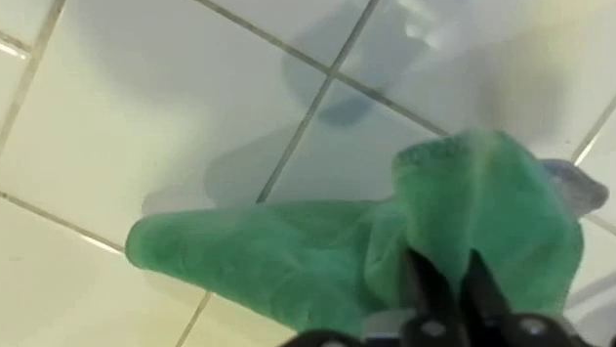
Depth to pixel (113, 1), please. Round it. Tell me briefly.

Depth: 0.28 m.

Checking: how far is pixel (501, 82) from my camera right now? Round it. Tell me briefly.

Roughly 0.30 m from the viewpoint.

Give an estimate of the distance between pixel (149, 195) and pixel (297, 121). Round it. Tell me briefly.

It comes to 0.07 m.

